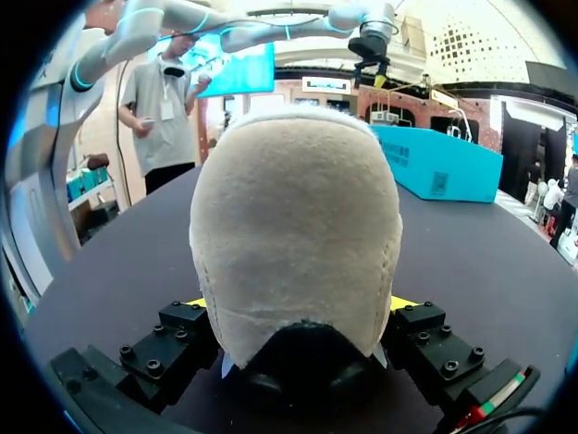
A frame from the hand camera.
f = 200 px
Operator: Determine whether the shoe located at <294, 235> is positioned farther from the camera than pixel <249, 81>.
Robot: No
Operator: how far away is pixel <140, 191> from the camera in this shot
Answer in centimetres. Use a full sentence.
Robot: Pixel <140, 191> has a depth from the camera of 254.0 cm.
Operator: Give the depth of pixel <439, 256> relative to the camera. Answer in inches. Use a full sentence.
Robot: In this image, the depth of pixel <439, 256> is roughly 6.5 in.
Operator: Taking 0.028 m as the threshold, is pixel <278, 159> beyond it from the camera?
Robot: Yes
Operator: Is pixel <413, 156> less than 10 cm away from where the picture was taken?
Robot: No
